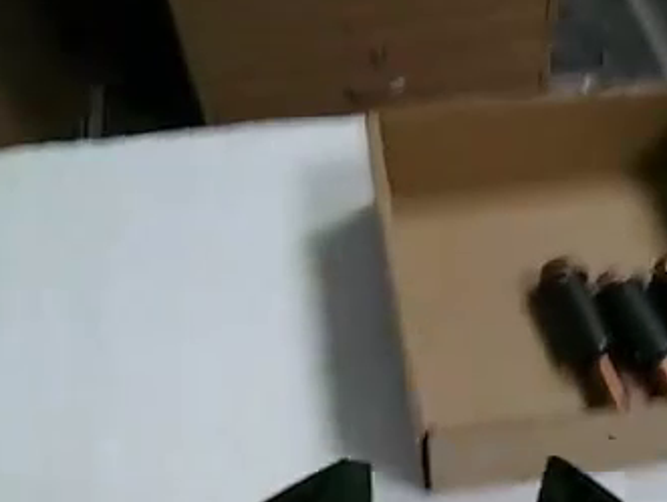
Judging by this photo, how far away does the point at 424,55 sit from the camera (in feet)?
4.290

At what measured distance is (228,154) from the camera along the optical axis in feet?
1.439

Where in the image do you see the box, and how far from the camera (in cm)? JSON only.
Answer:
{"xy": [452, 444], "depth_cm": 28.1}

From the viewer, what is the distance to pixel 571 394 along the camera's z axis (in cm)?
33.3

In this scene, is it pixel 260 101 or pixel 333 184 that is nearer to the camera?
pixel 333 184

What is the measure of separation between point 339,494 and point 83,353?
268 millimetres

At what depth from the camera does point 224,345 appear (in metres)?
0.367

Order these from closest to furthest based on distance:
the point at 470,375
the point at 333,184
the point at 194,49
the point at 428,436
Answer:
the point at 428,436
the point at 470,375
the point at 333,184
the point at 194,49

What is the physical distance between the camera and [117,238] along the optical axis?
0.410m

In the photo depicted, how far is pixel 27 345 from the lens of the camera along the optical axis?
0.376 metres

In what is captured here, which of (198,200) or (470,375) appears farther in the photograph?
(198,200)

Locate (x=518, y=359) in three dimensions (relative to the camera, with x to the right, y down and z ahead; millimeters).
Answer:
(72, 42, 346)

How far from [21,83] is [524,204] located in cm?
107.7

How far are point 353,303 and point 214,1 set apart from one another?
919 millimetres

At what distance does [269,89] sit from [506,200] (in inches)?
37.99

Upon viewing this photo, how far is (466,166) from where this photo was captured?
15.51 inches

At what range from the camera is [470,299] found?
1.203 feet

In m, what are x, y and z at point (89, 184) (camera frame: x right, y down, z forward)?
(-0.111, -0.029, 0.434)
